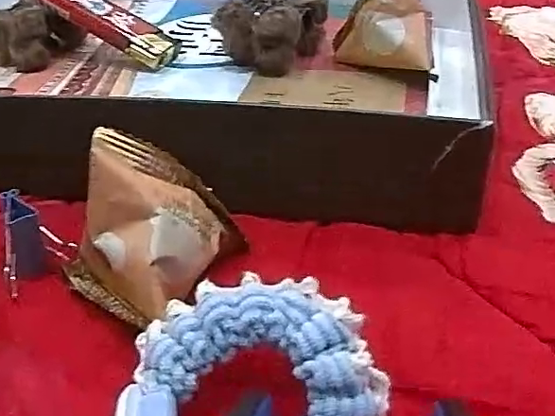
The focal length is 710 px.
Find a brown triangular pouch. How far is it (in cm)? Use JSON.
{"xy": [387, 32], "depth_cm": 31.2}
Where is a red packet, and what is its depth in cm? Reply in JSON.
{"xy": [119, 27], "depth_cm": 32.9}
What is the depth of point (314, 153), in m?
0.226
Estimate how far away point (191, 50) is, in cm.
35.5
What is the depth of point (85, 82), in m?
0.322
